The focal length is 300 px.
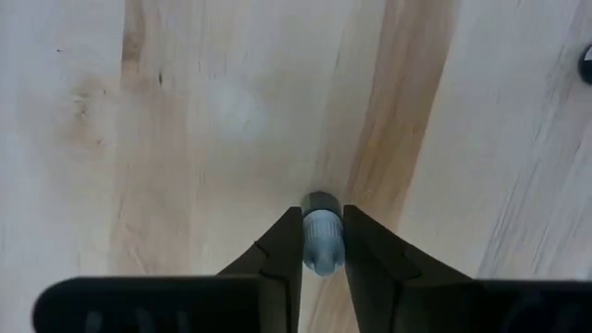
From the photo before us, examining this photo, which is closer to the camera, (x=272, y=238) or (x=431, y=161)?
(x=272, y=238)

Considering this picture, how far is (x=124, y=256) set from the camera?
0.134m

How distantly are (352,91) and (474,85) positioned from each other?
0.049 meters

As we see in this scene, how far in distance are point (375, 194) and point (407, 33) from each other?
66 millimetres

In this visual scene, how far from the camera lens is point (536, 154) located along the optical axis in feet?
0.418

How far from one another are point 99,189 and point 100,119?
0.030 m

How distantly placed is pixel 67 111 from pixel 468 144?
16.7 centimetres

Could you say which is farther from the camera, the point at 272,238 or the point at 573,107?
the point at 573,107

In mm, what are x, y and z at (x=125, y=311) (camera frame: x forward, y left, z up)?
(36, 21, -17)

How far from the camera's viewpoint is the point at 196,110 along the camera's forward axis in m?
0.121

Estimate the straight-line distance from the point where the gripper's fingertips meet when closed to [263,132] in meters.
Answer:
0.044

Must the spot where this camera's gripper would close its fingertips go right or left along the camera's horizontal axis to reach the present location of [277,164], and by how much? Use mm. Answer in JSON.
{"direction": "left", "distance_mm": 19}

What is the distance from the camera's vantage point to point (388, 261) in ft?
0.219

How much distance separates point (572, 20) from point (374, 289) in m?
0.131

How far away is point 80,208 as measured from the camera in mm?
129

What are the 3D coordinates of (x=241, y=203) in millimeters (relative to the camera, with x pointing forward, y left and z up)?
(130, 24, -15)

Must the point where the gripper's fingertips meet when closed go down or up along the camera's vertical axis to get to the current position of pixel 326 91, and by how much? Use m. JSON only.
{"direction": "up", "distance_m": 0.051}

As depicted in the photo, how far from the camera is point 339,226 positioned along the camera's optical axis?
9.8 centimetres

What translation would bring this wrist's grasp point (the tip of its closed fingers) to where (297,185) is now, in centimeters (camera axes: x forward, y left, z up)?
(1.9, 1.1, 1.2)

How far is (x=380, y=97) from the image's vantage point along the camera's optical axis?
12.2cm

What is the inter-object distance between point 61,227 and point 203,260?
0.064m

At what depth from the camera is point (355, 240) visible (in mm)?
84

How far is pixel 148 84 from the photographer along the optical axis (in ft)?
0.390

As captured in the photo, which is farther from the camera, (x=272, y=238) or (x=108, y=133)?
(x=108, y=133)

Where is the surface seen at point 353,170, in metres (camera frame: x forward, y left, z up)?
(0.128, -0.024, 0.000)
